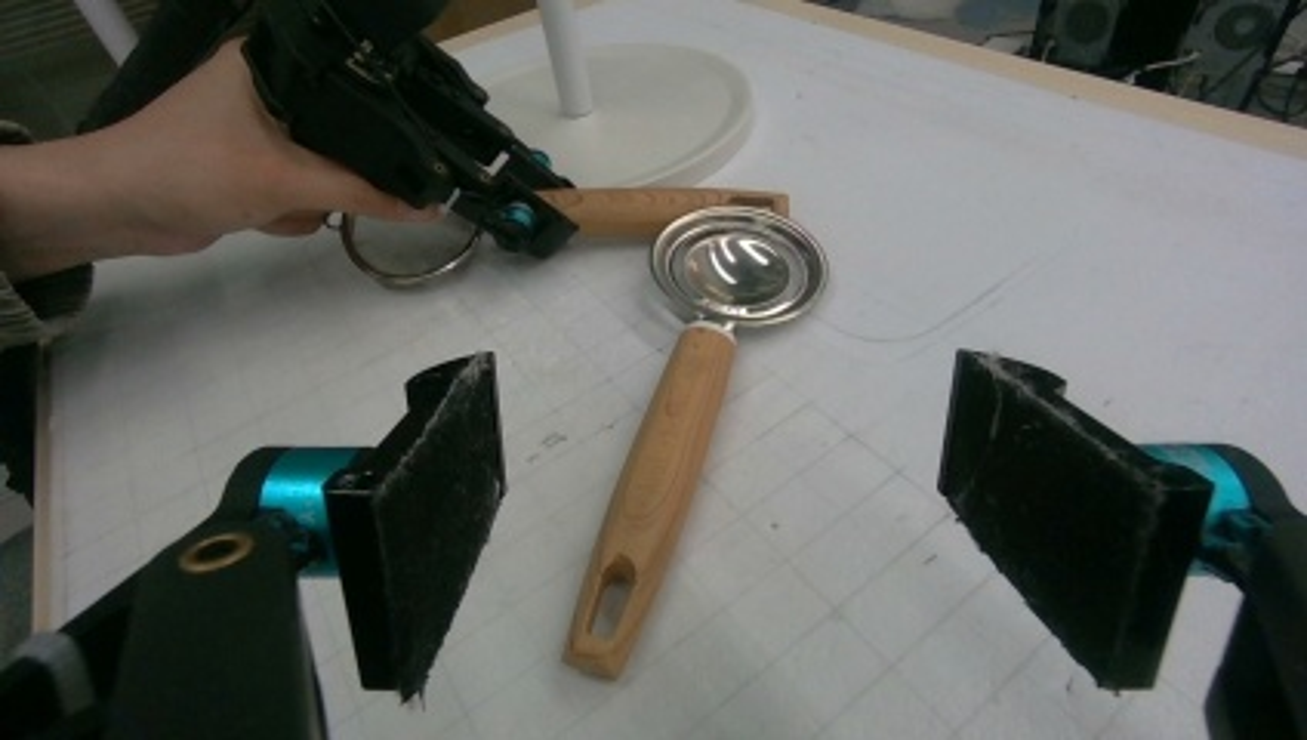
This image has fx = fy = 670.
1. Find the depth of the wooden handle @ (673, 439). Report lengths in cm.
20.5 cm
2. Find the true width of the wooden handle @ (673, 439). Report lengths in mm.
21 mm
